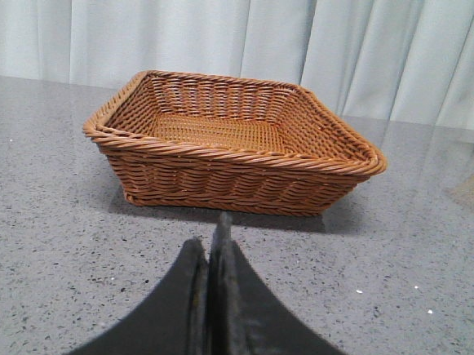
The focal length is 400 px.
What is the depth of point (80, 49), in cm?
73.8
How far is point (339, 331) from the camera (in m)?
0.230
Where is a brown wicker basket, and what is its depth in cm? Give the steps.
Location: (230, 166)
Edges: (84, 133), (382, 153)
Size in the image = sqrt((382 - 84)^2 + (153 - 133)^2) = 299 px
Real size: about 23.9 cm
Distance from the camera = focal length * real size / size in the image = 400 * 23.9 / 299 = 32.0 cm
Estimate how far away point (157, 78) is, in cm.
58.8
